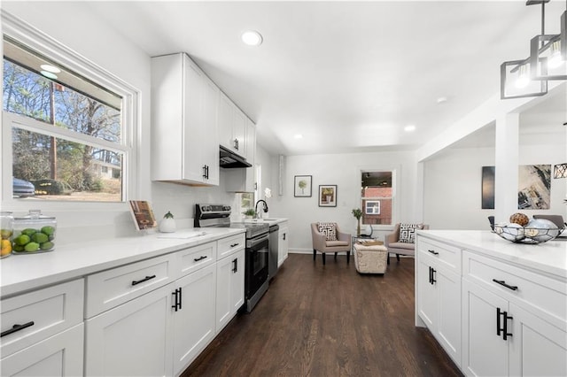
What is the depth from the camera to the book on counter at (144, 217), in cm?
186.8
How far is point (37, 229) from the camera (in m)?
1.158
